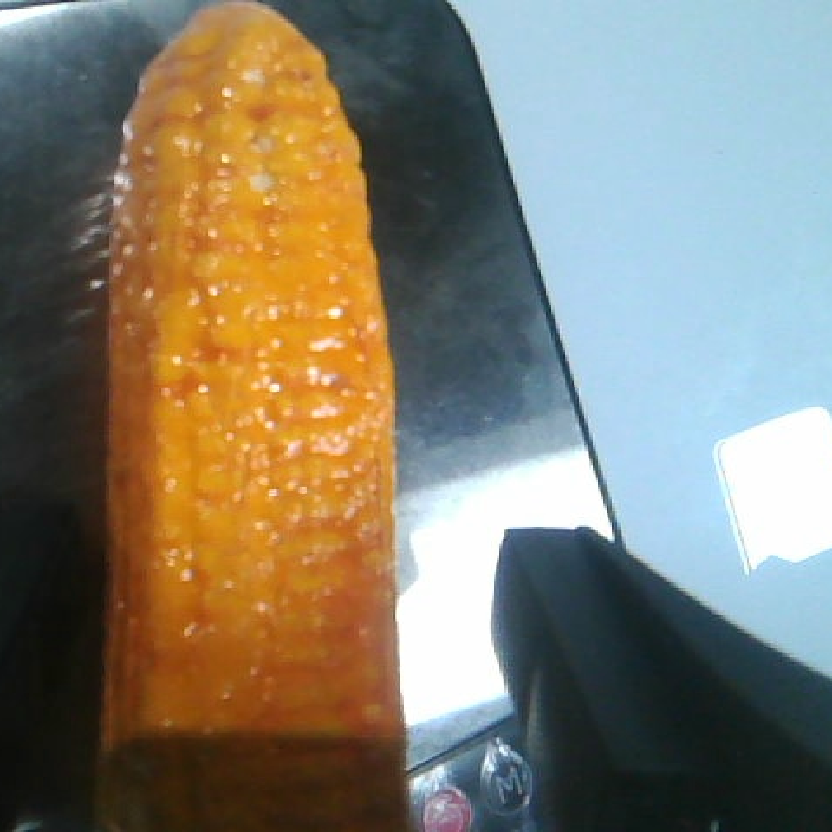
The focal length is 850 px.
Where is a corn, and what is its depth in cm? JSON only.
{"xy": [252, 631], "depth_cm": 9.9}
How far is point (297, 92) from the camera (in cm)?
11.0
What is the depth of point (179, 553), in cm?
9.9
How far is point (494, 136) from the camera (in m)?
0.162
